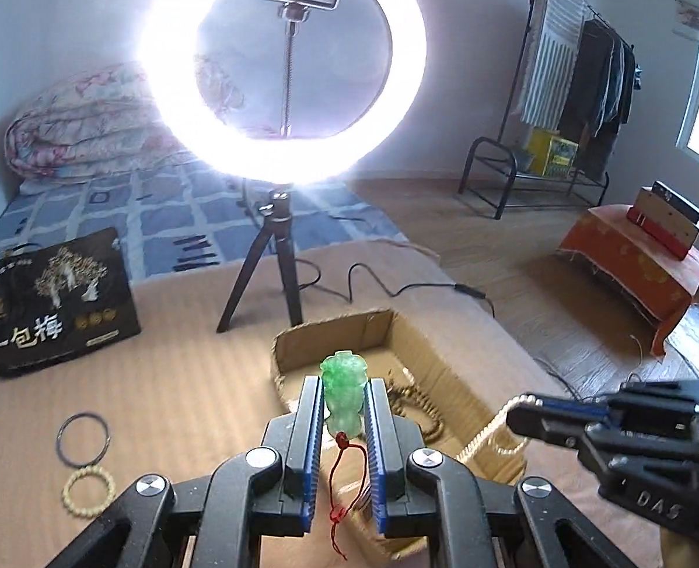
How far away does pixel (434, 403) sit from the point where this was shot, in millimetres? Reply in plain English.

The camera is 399 mm from pixel (434, 403).

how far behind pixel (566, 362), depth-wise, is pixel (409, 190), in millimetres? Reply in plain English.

It's 916 mm farther away.

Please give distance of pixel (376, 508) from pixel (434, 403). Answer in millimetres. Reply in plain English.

I'd say 353 mm.

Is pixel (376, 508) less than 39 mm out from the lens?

No

